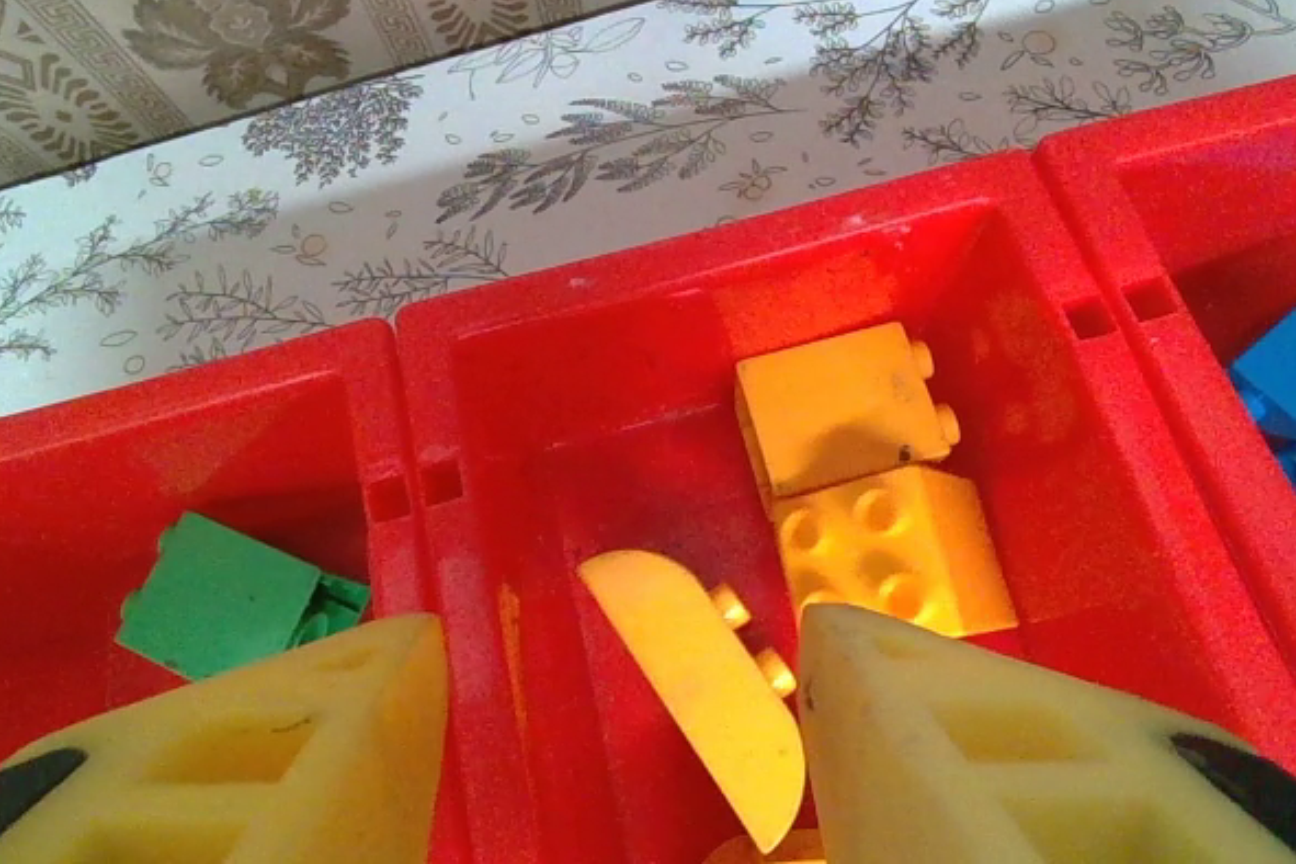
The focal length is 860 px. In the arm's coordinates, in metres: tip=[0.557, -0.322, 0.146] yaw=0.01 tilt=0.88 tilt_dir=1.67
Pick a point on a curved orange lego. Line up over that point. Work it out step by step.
Curved orange lego: pixel (698, 689)
Where the gripper would land: (665, 683)
Gap right in the image ≈ 0.006 m
Gap up in the image ≈ -0.001 m
Image right, in the arm's axes = (cos(yaw), sin(yaw)) = (cos(0.01), sin(0.01)) = (1.000, 0.010)
Image up, in the arm's axes = (-sin(yaw), cos(yaw)) = (-0.010, 1.000)
Move = gap right × image right + gap up × image up = 0.006 × (1.000, 0.010) + (-0.001) × (-0.010, 1.000) = (0.006, -0.001) m
Goal = tip + move = (0.557, -0.322) + (0.006, -0.001) = (0.563, -0.323) m
Distance to move = √(0.006² + (-0.001)²) = 0.006 m
Lined up already (within 0.02 m)? 0.006 < 0.02, so yes
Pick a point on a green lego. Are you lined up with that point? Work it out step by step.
Green lego: pixel (222, 595)
Where the gripper would land: (665, 683)
Gap right in the image ≈ -0.098 m
Gap up in the image ≈ 0.019 m
Image right, in the arm's axes = (cos(yaw), sin(yaw)) = (cos(0.01), sin(0.01)) = (1.000, 0.010)
Image up, in the arm's axes = (-sin(yaw), cos(yaw)) = (-0.010, 1.000)
Move = gap right × image right + gap up × image up = -0.098 × (1.000, 0.010) + 0.019 × (-0.010, 1.000) = (-0.098, 0.018) m
Goal = tip + move = (0.557, -0.322) + (-0.098, 0.018) = (0.459, -0.304) m
Distance to move = √((-0.098)² + 0.018²) = 0.100 m
Lined up (within 0.02 m)? 0.100 ≥ 0.02, so no
